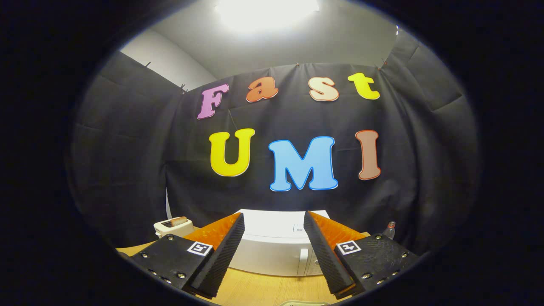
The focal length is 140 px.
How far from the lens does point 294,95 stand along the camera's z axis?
74.3 cm

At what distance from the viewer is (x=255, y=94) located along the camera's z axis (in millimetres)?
811

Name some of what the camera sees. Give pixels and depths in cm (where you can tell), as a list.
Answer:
- bottle (390, 229)
- small white toaster (172, 228): 40.8 cm
- white microwave (272, 250): 31.3 cm
- pale vertical handle (304, 261): 30.2 cm

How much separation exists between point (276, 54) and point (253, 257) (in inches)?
96.75

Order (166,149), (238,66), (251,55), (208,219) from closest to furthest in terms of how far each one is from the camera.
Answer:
(208,219) → (166,149) → (251,55) → (238,66)

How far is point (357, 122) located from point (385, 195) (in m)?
0.487

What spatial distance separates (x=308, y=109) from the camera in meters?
0.708

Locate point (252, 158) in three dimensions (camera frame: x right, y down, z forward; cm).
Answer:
(-12.4, 0.2, 72.7)

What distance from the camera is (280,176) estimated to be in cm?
68.1

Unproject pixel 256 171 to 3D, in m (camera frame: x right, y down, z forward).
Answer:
(-0.097, 0.077, 0.712)

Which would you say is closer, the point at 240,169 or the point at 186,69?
the point at 240,169

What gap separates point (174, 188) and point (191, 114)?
0.653m

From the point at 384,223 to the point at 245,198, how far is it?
2.775 feet

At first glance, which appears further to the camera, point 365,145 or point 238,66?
point 238,66

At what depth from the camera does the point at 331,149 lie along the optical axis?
645mm

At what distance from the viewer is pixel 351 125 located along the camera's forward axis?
0.642 metres

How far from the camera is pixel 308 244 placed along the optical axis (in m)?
0.305

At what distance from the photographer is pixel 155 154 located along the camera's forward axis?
0.742 m
